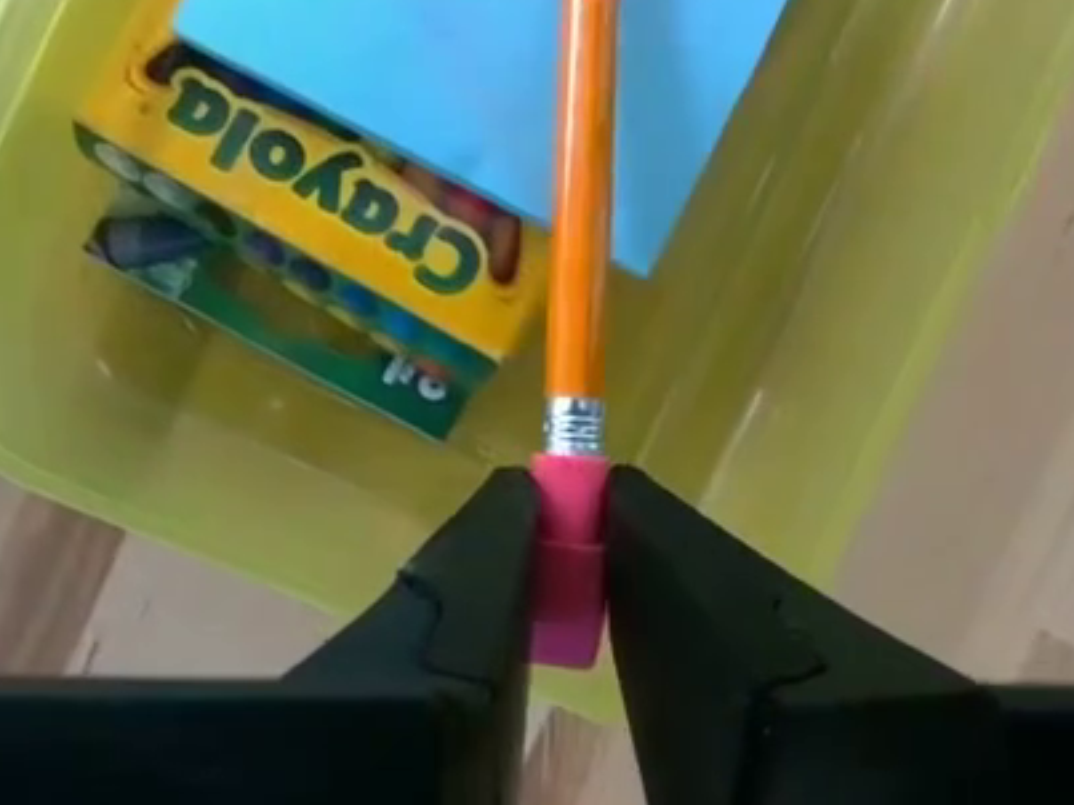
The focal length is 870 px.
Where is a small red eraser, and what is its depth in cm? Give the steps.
Pixel: (566, 475)
Endpoints: (567, 665), (570, 457)
Size in the image = √((570 - 567)² + (665 - 457)²) = 208 px
Real size ≈ 2.3 cm
Depth = focal length · real size / size in the image = 870 · 2.3 / 208 = 9.6 cm
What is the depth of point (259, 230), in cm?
12.9
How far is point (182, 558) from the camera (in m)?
0.158
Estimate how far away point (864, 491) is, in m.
0.177
